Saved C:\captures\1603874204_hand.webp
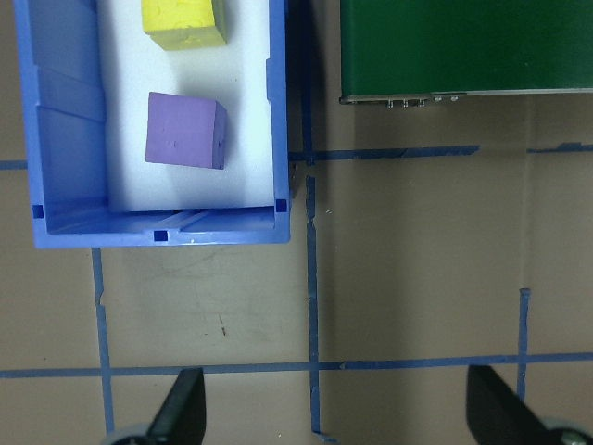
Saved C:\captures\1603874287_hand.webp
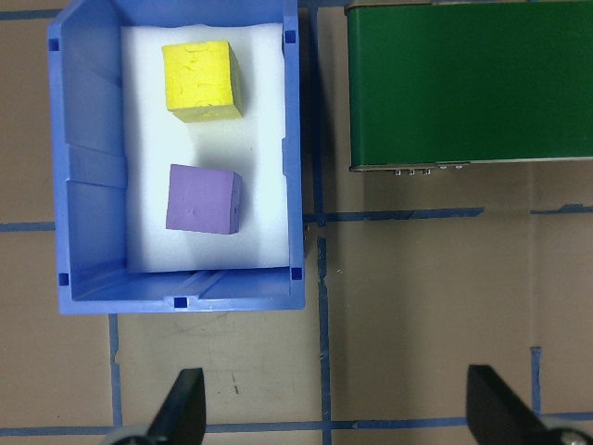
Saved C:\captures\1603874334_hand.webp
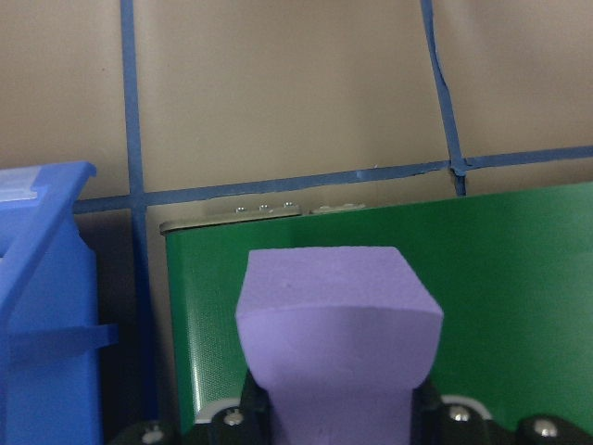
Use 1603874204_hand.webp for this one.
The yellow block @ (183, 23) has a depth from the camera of 14.4 inches.
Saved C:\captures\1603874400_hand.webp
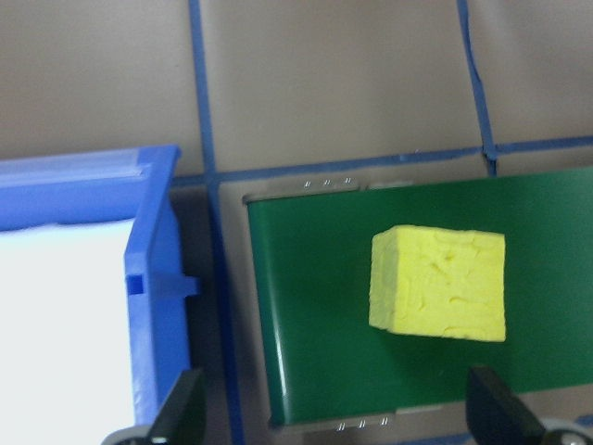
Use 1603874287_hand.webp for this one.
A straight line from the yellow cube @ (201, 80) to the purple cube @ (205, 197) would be 4.1 inches long.
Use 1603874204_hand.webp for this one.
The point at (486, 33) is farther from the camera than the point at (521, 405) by 10.5 inches.
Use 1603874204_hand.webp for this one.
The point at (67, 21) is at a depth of 14.6 inches.
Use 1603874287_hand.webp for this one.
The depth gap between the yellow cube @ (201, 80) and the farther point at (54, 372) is 4.2 inches.
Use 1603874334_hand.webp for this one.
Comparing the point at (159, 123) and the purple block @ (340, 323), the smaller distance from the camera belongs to the purple block @ (340, 323).
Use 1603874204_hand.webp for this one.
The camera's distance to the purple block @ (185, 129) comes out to 14.6 inches.
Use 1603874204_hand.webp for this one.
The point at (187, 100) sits 14.5 inches from the camera.
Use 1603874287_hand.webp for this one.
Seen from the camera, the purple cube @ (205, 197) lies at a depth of 15.3 inches.
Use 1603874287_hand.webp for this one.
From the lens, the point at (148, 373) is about 19.3 inches away.
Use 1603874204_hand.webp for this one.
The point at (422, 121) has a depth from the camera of 17.9 inches.
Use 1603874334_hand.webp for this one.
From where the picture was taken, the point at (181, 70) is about 13.0 inches away.
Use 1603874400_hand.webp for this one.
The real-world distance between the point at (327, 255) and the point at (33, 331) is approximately 9.3 inches.
